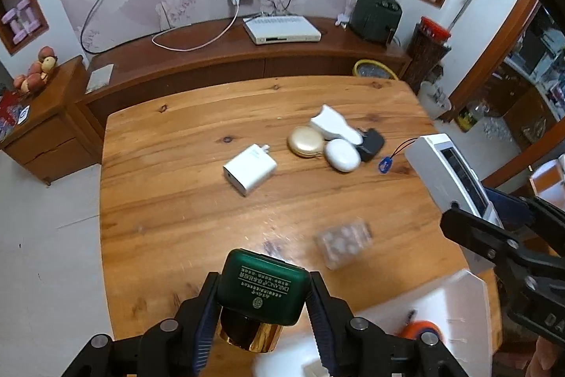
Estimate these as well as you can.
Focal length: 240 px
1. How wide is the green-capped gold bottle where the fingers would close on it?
Roughly 1.4 inches.
